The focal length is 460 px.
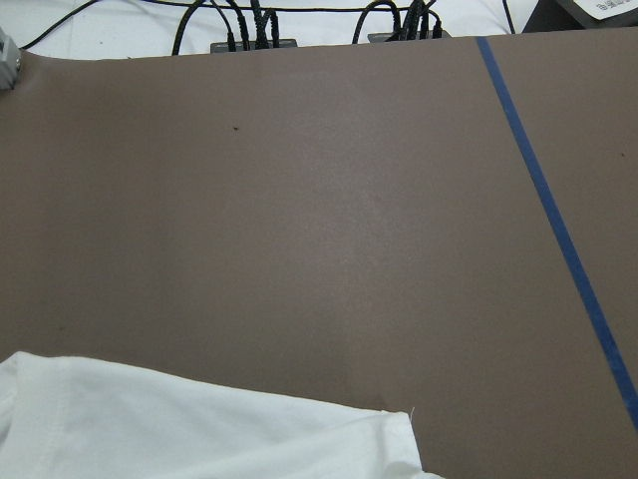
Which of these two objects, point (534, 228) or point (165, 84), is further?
point (165, 84)

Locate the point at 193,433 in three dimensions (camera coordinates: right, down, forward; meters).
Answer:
(-0.067, 0.104, 0.245)

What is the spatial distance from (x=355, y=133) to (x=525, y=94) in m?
0.149

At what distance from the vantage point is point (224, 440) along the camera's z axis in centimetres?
24.4

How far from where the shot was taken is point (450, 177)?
1.097 ft

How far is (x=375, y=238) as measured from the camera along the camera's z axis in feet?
1.010

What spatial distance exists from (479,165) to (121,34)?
0.430 m

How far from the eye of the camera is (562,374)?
10.77 inches

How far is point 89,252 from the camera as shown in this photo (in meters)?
0.290

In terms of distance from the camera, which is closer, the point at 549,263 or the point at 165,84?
the point at 549,263

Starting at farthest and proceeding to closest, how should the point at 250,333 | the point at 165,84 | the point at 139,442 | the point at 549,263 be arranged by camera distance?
the point at 165,84, the point at 549,263, the point at 250,333, the point at 139,442

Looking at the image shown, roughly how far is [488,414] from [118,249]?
0.244 m

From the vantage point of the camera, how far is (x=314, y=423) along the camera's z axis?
0.250 m

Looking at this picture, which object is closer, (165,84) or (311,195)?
(311,195)

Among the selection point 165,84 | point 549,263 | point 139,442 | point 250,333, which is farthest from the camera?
point 165,84

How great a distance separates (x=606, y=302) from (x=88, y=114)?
0.382 m

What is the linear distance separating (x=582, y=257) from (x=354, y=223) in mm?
156

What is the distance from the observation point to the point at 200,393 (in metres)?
0.254

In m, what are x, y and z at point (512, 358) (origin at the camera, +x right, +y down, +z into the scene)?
(0.115, 0.072, 0.276)

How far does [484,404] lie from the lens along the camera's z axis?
263 millimetres

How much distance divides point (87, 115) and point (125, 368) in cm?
19.2

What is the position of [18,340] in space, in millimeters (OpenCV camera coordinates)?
(-173, 59, 263)

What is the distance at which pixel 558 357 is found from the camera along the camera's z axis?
0.278 meters
